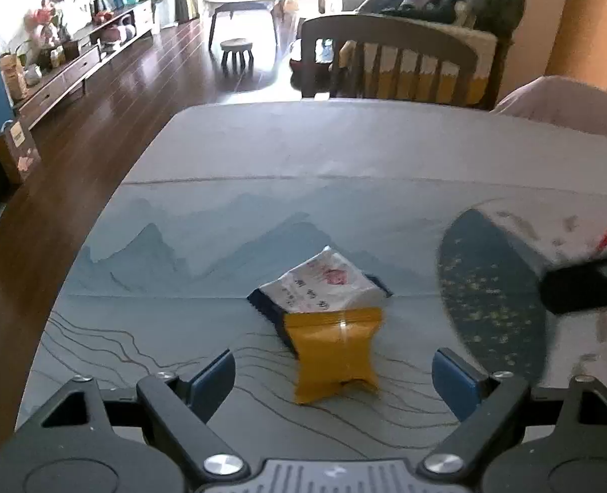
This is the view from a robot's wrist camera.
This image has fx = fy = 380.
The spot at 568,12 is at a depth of 1460 mm.
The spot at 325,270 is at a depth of 261 mm.
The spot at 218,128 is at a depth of 437 mm.
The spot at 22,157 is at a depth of 1615 mm.
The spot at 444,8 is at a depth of 1584 mm.
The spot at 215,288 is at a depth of 274 mm.
